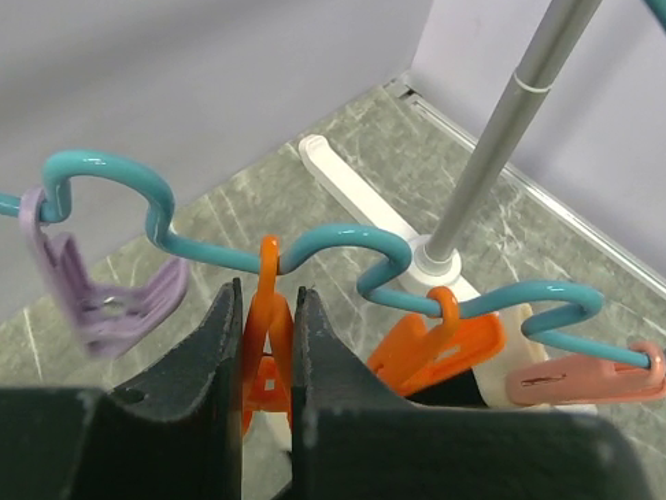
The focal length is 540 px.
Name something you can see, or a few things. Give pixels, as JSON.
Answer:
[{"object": "pale pink clip", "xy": [583, 376]}, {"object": "purple clip", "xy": [110, 300]}]

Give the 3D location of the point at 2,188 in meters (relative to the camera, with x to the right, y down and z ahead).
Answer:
(-0.226, -0.042, 0.350)

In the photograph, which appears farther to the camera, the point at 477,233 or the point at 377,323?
the point at 477,233

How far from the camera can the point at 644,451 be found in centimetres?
48.2

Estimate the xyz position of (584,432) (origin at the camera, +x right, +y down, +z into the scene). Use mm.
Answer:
(16, 12, 35)

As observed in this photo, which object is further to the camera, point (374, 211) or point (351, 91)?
point (351, 91)

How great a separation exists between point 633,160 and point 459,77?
0.220 metres

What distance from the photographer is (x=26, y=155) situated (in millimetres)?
348

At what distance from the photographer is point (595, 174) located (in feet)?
2.040

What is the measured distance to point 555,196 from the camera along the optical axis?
0.676m

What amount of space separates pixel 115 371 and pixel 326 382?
400 millimetres

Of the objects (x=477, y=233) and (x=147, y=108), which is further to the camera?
(x=477, y=233)

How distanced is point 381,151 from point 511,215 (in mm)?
160

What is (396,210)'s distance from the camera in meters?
0.574

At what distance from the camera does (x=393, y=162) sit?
0.611 metres

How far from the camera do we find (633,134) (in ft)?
1.859

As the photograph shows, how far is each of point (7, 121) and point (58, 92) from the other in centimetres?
3.6

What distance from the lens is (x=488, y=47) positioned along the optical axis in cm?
62.2
